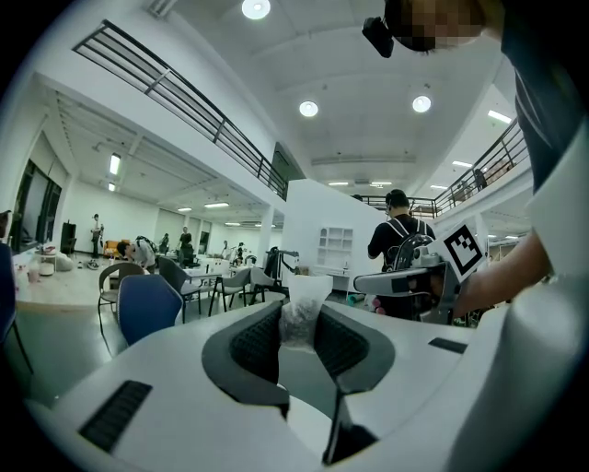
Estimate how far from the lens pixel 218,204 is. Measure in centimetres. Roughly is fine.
Around 521 centimetres.
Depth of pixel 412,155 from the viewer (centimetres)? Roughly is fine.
Around 641 centimetres.
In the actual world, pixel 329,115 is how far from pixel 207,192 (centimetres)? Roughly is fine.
Around 641 centimetres.
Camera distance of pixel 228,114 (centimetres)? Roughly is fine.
Around 311 centimetres.
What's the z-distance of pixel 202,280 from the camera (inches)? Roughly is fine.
Around 115 inches.
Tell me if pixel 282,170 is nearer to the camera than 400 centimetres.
No.
